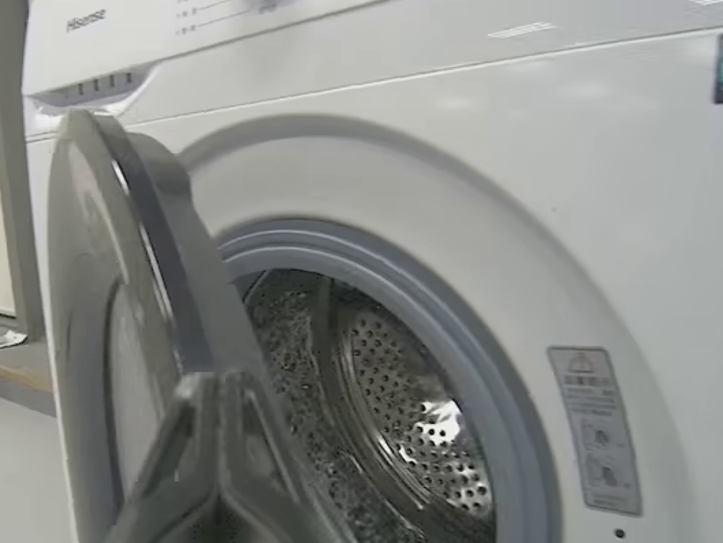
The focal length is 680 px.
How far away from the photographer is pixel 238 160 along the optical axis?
0.436 meters

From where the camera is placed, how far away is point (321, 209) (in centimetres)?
41.5

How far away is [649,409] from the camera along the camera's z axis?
32.2cm

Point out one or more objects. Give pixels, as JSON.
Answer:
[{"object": "steel drum", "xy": [405, 446]}]

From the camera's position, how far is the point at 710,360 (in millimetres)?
303

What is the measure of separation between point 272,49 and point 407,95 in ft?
0.304

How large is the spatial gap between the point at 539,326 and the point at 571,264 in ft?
0.129

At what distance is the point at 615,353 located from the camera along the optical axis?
329 millimetres

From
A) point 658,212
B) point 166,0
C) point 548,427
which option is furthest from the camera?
point 166,0

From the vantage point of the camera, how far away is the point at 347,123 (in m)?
0.375

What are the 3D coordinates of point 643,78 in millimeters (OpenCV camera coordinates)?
(110, -77, 298)

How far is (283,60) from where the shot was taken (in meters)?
0.390

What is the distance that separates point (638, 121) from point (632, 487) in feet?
0.547

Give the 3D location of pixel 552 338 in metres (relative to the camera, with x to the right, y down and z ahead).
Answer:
(0.090, 0.033, 0.351)

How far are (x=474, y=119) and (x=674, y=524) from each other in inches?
7.96

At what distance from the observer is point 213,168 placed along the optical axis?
1.477ft

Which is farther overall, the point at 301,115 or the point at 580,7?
the point at 301,115

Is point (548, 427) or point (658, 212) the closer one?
point (658, 212)
